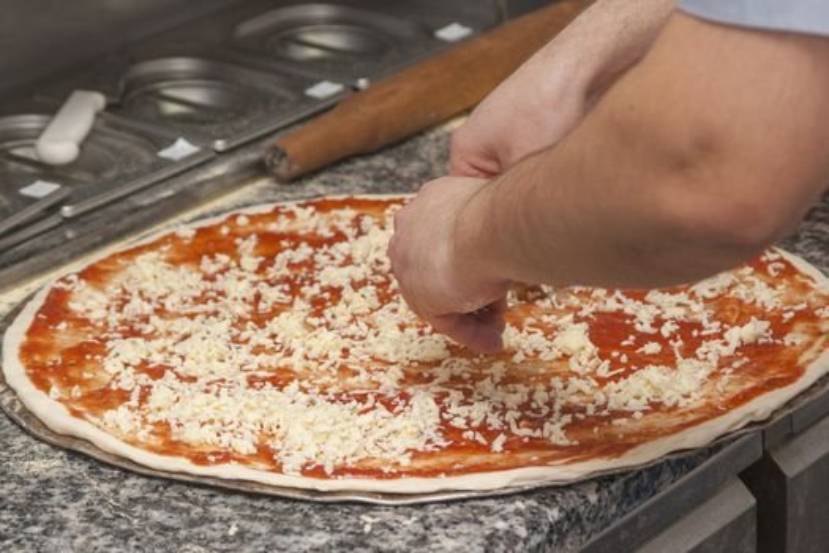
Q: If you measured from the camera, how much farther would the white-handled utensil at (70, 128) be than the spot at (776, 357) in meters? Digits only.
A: 0.41
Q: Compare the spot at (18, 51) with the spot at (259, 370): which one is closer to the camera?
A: spot at (259, 370)
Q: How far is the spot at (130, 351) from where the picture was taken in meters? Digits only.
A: 1.96
